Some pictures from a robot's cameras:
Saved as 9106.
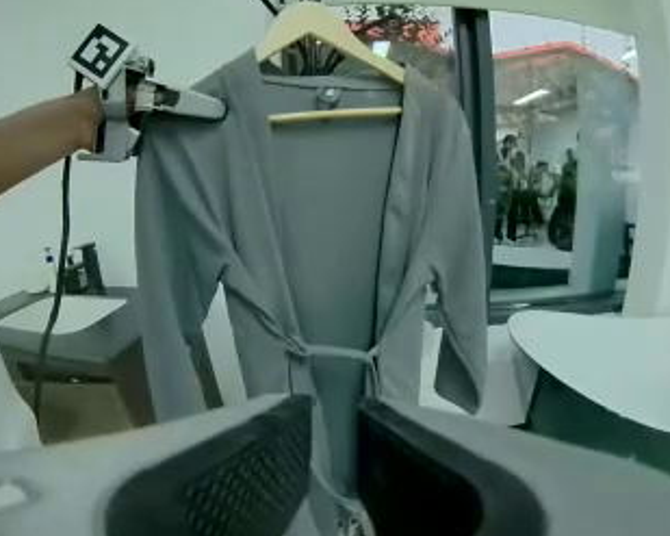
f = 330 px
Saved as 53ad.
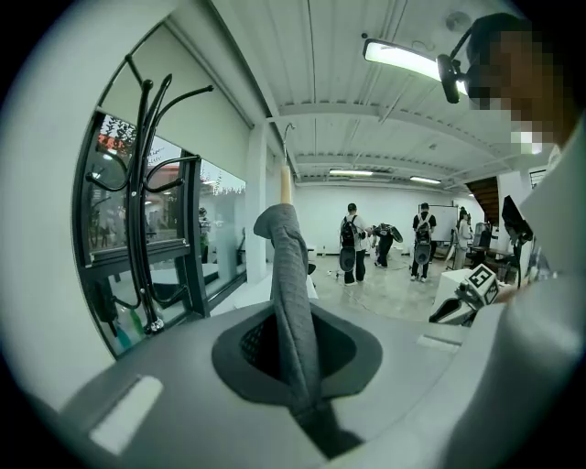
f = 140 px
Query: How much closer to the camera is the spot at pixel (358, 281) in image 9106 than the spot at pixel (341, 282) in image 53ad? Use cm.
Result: 215.5 centimetres.
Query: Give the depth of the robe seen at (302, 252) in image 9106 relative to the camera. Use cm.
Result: 42.9 centimetres.
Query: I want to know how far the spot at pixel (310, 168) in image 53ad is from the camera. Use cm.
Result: 365.5 centimetres.
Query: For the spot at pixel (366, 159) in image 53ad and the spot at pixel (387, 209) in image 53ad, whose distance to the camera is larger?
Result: The spot at pixel (387, 209) in image 53ad.
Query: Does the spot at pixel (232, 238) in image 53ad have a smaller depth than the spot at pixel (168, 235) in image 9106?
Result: No.
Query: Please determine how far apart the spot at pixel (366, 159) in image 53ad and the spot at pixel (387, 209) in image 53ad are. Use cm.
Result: 202.4 centimetres.
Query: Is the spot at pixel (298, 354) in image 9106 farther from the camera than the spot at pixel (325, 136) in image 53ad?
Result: No.
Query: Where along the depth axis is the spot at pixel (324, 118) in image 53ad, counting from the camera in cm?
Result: 173.2 centimetres.
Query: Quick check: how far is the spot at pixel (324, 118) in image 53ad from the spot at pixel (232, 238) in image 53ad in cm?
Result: 218.9 centimetres.
